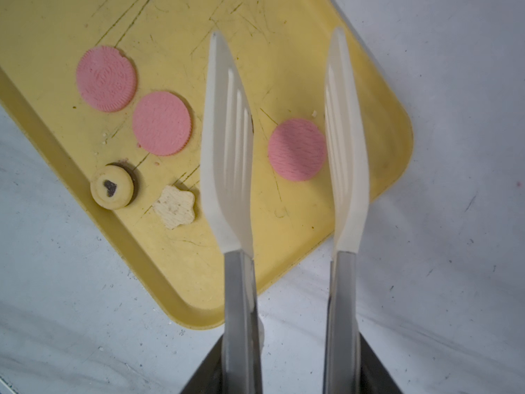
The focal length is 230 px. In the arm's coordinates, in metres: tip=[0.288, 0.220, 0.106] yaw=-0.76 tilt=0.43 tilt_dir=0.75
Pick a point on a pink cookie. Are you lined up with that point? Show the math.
Pink cookie: pixel (105, 72)
Going straight down, the gripper lands at: (289, 275)
Error right in the picture ≈ -0.134 m
Error up in the picture ≈ 0.141 m
Picture right, in the arm's axes = (cos(yaw), sin(yaw)) = (cos(-0.76), sin(-0.76)) = (0.725, -0.689)
Picture up, in the arm's axes = (-sin(yaw), cos(yaw)) = (0.689, 0.725)
Move = error right * picture right + error up * picture up = -0.134 * (0.725, -0.689) + 0.141 * (0.689, 0.725) = (0.000, 0.195) m
Target = tip + move = (0.288, 0.220) + (0.000, 0.195) = (0.288, 0.415) m
Length of the move = sqrt(0.000^2 + 0.195^2) = 0.195 m
Lined up (within 0.02 m)? 0.195 >= 0.02, so no
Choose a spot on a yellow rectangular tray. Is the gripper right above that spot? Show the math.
Yellow rectangular tray: pixel (28, 40)
Going straight down, the gripper lands at: (289, 275)
Error right in the picture ≈ -0.193 m
Error up in the picture ≈ 0.164 m
Picture right, in the arm's axes = (cos(yaw), sin(yaw)) = (cos(-0.76), sin(-0.76)) = (0.725, -0.689)
Picture up, in the arm's axes = (-sin(yaw), cos(yaw)) = (0.689, 0.725)
Move = error right * picture right + error up * picture up = -0.193 * (0.725, -0.689) + 0.164 * (0.689, 0.725) = (-0.027, 0.252) m
Target = tip + move = (0.288, 0.220) + (-0.027, 0.252) = (0.261, 0.472) m
Length of the move = sqrt((-0.027)^2 + 0.252^2) = 0.253 m
Lined up (within 0.02 m)? 0.253 >= 0.02, so no
